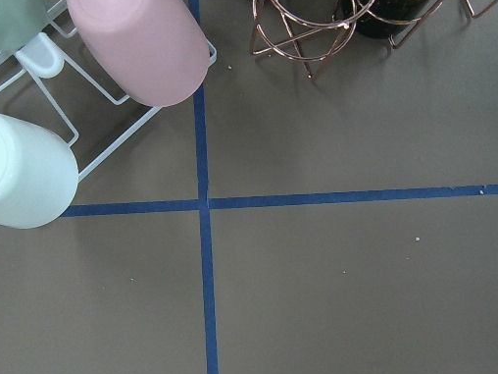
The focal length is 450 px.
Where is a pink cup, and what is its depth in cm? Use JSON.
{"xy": [137, 28], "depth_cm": 26.7}
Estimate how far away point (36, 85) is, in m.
0.409
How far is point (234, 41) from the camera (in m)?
0.424
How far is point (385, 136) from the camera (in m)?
0.428
